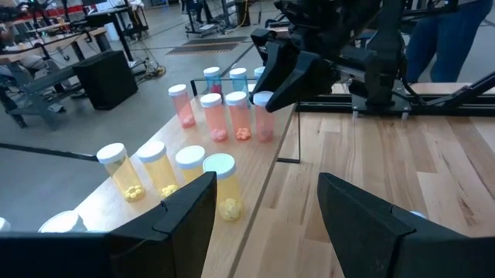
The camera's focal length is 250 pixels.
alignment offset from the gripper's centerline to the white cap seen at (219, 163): 35 mm to the left, then 32 mm down
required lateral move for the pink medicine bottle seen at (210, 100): left
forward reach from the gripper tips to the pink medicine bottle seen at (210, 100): 218 mm
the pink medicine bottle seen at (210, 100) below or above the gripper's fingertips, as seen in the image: above
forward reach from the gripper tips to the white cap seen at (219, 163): 90 mm
